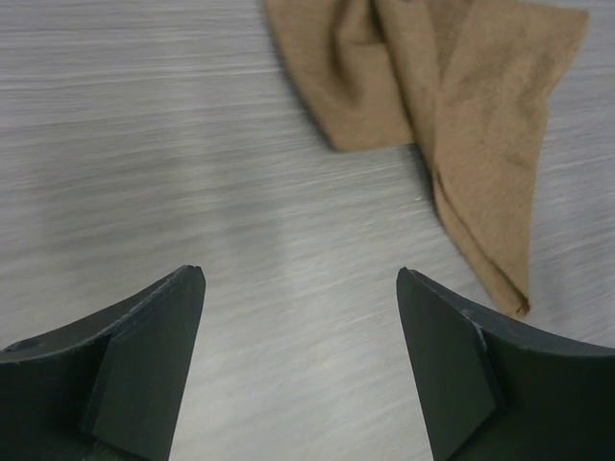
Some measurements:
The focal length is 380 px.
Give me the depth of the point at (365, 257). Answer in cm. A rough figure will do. 32
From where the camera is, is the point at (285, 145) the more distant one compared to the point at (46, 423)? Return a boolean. True
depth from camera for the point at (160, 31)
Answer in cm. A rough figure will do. 26
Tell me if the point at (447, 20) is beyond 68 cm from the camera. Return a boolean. False
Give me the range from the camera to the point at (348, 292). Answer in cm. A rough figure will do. 31
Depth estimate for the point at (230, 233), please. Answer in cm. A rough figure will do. 28
